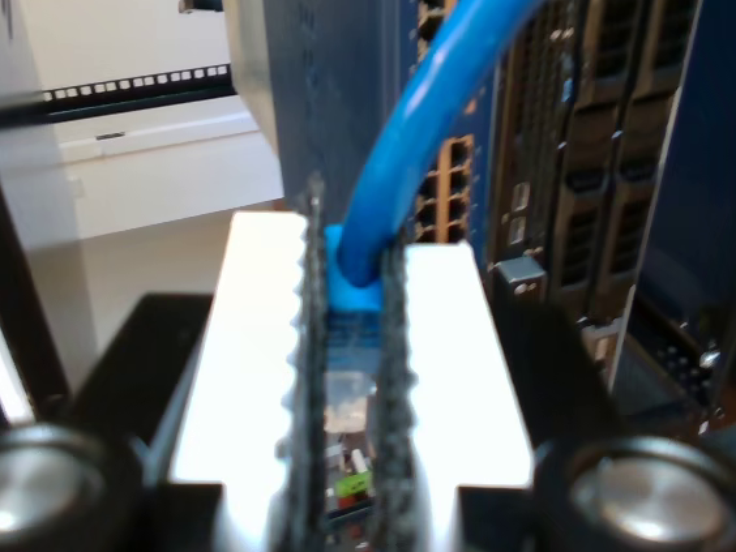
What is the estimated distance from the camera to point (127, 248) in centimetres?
292.6

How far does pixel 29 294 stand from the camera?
30.7 cm

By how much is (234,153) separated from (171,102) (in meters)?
2.169

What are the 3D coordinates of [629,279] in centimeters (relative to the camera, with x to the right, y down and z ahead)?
(13.4, 0.2, 40.7)

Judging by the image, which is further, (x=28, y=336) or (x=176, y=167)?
(x=176, y=167)

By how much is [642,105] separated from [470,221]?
0.295 feet

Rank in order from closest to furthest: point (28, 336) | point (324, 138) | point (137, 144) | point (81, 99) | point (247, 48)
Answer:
point (28, 336) < point (324, 138) < point (247, 48) < point (81, 99) < point (137, 144)

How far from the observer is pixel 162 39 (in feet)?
8.882

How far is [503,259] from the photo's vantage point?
372mm

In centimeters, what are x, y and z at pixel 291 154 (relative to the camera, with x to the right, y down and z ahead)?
(-4.8, -7.7, 50.4)

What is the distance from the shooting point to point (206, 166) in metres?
3.056

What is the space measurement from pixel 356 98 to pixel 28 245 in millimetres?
151

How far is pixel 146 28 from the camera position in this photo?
2.675 m

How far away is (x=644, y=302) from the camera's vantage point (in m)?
0.616

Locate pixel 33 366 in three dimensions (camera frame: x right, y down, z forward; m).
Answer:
(-0.133, 0.036, 0.320)

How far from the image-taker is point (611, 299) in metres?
0.410

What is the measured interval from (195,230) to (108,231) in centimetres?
31.0

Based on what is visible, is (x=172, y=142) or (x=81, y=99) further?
(x=172, y=142)

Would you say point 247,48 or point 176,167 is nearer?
point 247,48

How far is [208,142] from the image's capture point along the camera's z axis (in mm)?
3024

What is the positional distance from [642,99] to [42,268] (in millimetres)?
270

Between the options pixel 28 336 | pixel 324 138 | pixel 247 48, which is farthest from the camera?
pixel 247 48

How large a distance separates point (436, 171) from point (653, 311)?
0.335 m
